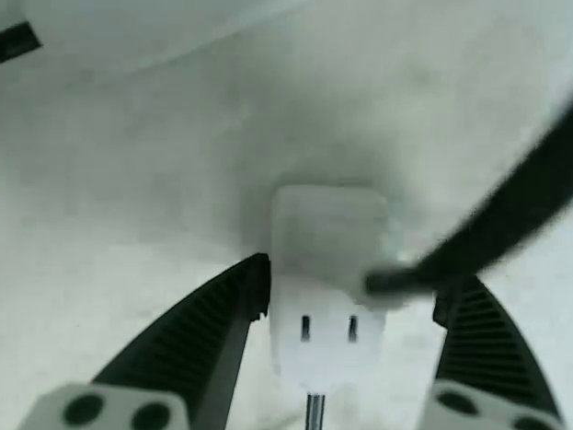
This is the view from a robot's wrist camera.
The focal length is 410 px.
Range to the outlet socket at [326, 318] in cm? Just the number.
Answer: 11.6
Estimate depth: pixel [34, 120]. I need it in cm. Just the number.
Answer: 10.8
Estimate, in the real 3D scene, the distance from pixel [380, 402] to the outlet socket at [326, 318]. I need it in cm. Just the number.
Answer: 6.1
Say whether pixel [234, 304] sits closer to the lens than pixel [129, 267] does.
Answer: yes
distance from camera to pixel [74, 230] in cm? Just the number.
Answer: 12.2
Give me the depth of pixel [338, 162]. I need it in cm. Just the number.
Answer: 11.6
